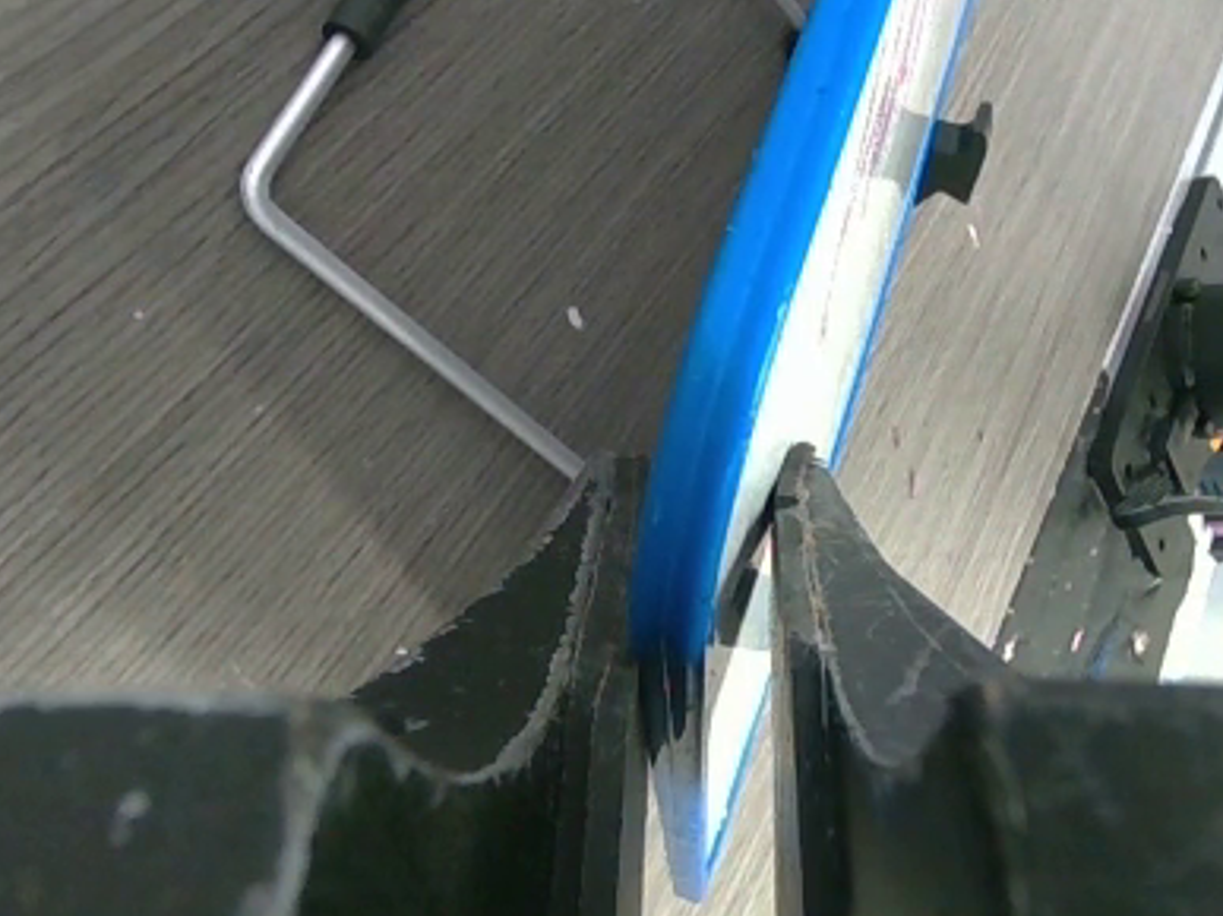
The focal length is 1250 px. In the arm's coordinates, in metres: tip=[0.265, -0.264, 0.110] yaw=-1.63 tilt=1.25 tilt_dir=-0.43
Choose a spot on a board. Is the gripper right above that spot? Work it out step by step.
Board: pixel (778, 349)
Spot straight below the gripper: (282, 516)
Error right in the picture ≈ -0.028 m (measured in the arm's xy plane; from this camera angle, the point appears right of the landing spot)
Error up in the picture ≈ 0.007 m
Picture right, in the arm's axes = (cos(yaw), sin(yaw)) = (cos(-1.63), sin(-1.63)) = (-0.059, -0.998)
Picture up, in the arm's axes = (-sin(yaw), cos(yaw)) = (0.998, -0.059)
Move = error right × picture right + error up × picture up = -0.028 × (-0.059, -0.998) + 0.007 × (0.998, -0.059) = (0.009, 0.028) m
New position = tip + move = (0.265, -0.264) + (0.009, 0.028) = (0.274, -0.236) m
Distance to move = √(0.009² + 0.028²) = 0.029 m
Lined up (within 0.02 m)? 0.029 ≥ 0.02, so no
